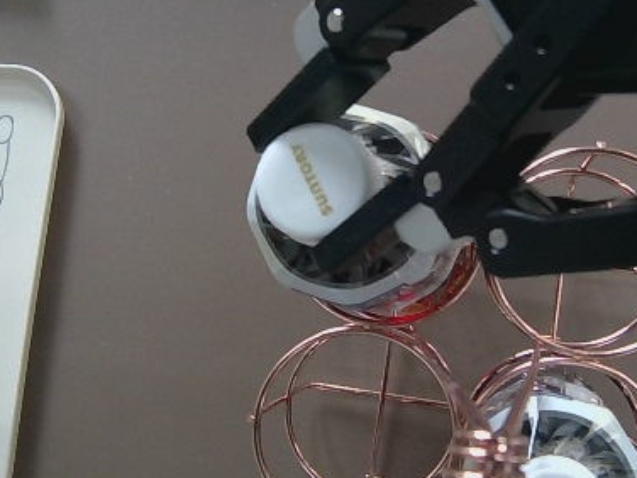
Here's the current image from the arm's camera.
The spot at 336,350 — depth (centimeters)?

~45.5 cm

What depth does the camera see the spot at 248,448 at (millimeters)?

~454 mm

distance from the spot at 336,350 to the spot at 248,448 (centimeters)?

~7.4 cm

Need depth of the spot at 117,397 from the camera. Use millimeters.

~470 mm

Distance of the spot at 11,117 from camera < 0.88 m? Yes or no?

yes

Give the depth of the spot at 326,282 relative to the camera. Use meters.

~0.248 m

